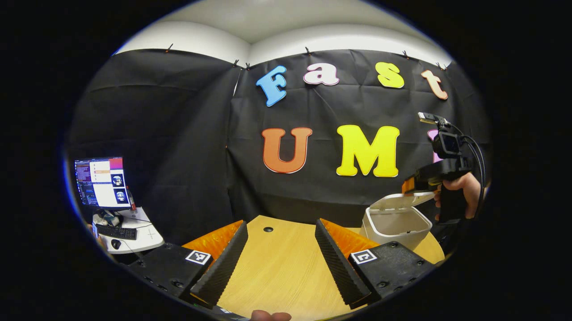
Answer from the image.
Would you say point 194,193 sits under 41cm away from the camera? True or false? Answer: False
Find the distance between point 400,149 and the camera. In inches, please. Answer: 23.5
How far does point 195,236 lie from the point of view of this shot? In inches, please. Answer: 25.0
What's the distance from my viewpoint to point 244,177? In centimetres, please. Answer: 90.0
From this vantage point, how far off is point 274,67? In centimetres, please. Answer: 89.1
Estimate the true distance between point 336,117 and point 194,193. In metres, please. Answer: 0.973
